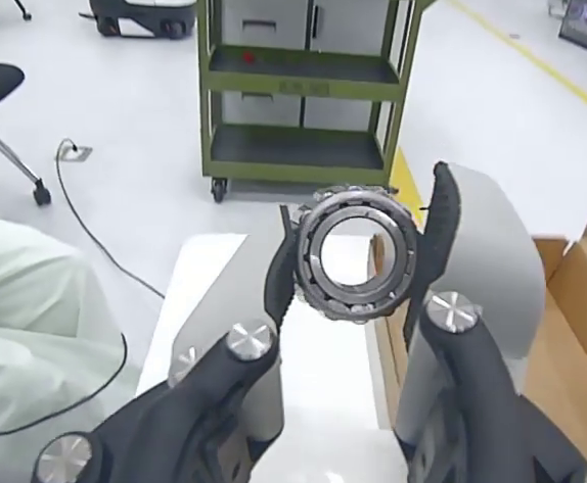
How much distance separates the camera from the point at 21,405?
2.095ft

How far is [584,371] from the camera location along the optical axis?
432 mm

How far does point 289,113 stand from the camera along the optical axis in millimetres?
1853

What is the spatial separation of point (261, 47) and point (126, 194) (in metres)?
0.695

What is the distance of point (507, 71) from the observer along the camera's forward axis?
9.342 ft

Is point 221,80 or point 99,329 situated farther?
point 221,80

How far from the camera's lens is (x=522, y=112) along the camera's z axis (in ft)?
7.737

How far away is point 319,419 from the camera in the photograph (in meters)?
0.409

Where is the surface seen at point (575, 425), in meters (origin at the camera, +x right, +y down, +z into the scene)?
(0.231, 0.154, 0.390)

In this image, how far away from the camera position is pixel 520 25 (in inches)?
149.82

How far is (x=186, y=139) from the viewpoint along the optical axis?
2054 mm

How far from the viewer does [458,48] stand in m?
3.165

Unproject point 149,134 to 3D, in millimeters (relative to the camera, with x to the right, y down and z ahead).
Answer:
(-609, -446, 2068)

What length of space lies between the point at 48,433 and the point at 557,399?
61.3cm

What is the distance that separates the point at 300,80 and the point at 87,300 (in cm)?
94.6

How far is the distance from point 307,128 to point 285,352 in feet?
4.958

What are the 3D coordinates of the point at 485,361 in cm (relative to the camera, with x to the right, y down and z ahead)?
(3.2, 2.0, 8.1)

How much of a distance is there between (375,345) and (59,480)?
0.412 metres

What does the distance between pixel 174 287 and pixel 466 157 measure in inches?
67.20
